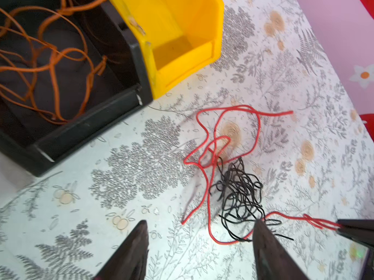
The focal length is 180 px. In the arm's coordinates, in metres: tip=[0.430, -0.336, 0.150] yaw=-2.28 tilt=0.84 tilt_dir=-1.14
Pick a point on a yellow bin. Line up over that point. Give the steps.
Yellow bin: at (189, 9)
Spot straight below the gripper: (149, 203)
Error right in the picture ≈ 0.026 m
Error up in the picture ≈ 0.233 m
Picture right, in the arm's axes = (cos(yaw), sin(yaw)) = (cos(-2.28), sin(-2.28)) = (-0.651, -0.759)
Picture up, in the arm's axes = (-sin(yaw), cos(yaw)) = (0.759, -0.651)
Move = error right × picture right + error up × picture up = 0.026 × (-0.651, -0.759) + 0.233 × (0.759, -0.651) = (0.160, -0.171) m
Goal = tip + move = (0.430, -0.336) + (0.160, -0.171) = (0.590, -0.507) m
Distance to move = √(0.160² + (-0.171)²) = 0.234 m
Lined up to begin with (within 0.02 m)? 0.234 ≥ 0.02, so no
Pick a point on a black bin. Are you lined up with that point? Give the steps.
Black bin: at (83, 128)
Spot straight below the gripper: (149, 203)
Error right in the picture ≈ -0.072 m
Error up in the picture ≈ 0.066 m
Picture right, in the arm's axes = (cos(yaw), sin(yaw)) = (cos(-2.28), sin(-2.28)) = (-0.651, -0.759)
Picture up, in the arm's axes = (-sin(yaw), cos(yaw)) = (0.759, -0.651)
Move = error right × picture right + error up × picture up = -0.072 × (-0.651, -0.759) + 0.066 × (0.759, -0.651) = (0.097, 0.012) m
Goal = tip + move = (0.430, -0.336) + (0.097, 0.012) = (0.527, -0.324) m
Distance to move = √(0.097² + 0.012²) = 0.098 m
Lined up (within 0.02 m)? 0.098 ≥ 0.02, so no
